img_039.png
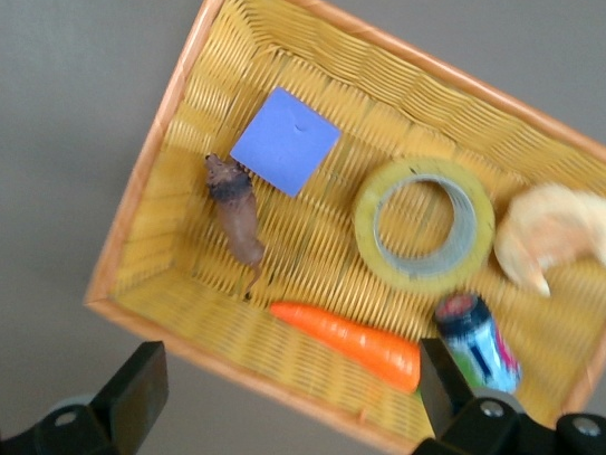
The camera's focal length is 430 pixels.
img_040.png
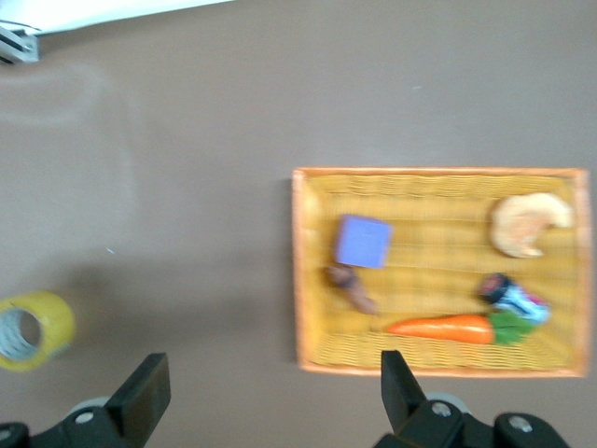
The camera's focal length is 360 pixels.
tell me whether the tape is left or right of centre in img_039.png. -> Right.
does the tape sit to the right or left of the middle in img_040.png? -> Left.
